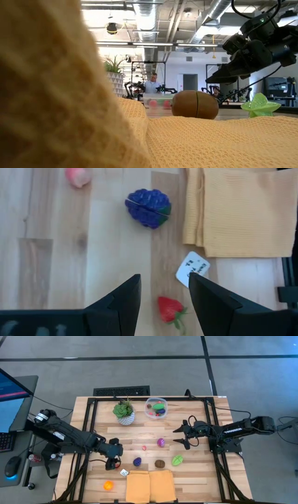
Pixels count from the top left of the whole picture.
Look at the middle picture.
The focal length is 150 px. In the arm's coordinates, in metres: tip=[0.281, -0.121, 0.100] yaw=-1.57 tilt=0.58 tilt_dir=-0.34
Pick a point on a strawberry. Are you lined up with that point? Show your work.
Strawberry: at (169, 308)
Spot straight below the gripper: (142, 281)
Offset right in the image ~ 0.031 m
Offset up in the image ~ -0.034 m
Image right, in the arm's axes = (cos(yaw), sin(yaw)) = (cos(-1.57), sin(-1.57)) = (0.001, -1.000)
Image up, in the arm's axes = (-sin(yaw), cos(yaw)) = (1.000, 0.001)
Move = offset right * image right + offset up * image up = 0.031 * (0.001, -1.000) + (-0.034) * (1.000, 0.001) = (-0.034, -0.031) m
New position = tip + move = (0.281, -0.121) + (-0.034, -0.031) = (0.247, -0.152) m
Length of the move = sqrt((-0.034)**2 + (-0.031)**2) = 0.046 m
Lined up (within 0.02 m)? 0.046 >= 0.02, so no
